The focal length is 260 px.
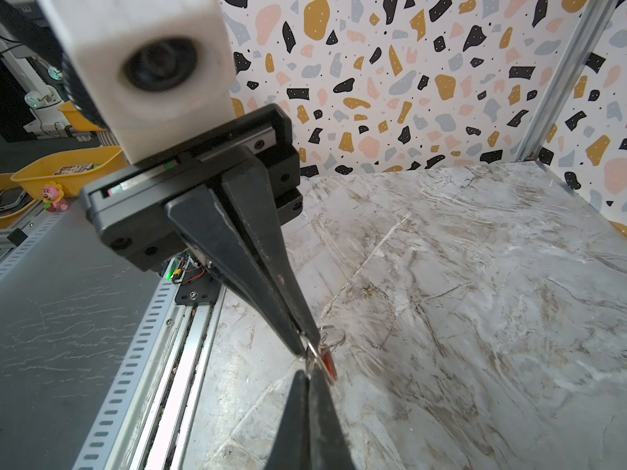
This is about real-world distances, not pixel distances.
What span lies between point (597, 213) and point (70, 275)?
3.451 ft

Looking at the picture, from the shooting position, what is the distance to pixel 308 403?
0.07 meters

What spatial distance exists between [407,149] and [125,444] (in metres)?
0.77

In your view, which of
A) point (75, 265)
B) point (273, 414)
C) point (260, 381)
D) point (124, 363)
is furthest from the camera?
point (75, 265)

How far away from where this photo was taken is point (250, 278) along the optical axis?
0.349ft

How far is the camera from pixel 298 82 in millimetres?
610

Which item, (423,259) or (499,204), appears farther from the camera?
(499,204)

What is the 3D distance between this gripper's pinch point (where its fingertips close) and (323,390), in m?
0.02

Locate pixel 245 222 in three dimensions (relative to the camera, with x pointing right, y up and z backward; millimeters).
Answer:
(-29, 5, -112)

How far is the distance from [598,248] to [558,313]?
181 millimetres

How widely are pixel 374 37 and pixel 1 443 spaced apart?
853mm

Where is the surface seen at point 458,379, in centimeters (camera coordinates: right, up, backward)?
(18.6, -17.4, -34.3)

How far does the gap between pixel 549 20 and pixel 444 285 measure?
559mm

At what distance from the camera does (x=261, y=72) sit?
1.960 ft

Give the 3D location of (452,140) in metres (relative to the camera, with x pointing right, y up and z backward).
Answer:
(0.364, 0.234, -0.698)

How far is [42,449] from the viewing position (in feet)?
1.04

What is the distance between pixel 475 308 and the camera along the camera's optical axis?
408 mm

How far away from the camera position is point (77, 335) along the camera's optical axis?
416mm

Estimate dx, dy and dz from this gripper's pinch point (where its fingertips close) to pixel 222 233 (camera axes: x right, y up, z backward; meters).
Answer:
(-0.034, 0.050, -0.012)

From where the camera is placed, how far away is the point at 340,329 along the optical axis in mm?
397

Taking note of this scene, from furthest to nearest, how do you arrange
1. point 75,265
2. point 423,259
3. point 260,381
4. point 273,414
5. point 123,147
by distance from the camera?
point 75,265
point 423,259
point 260,381
point 273,414
point 123,147

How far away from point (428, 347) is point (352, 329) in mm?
107

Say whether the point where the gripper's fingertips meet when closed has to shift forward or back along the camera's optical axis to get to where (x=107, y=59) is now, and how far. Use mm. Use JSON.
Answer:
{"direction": "back", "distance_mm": 45}

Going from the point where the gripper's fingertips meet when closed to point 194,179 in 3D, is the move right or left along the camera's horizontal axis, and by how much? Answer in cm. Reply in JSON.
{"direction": "left", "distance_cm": 4.8}

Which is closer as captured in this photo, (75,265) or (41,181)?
(75,265)

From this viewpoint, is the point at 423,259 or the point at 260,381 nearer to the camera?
the point at 260,381

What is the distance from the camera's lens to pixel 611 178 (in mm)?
526
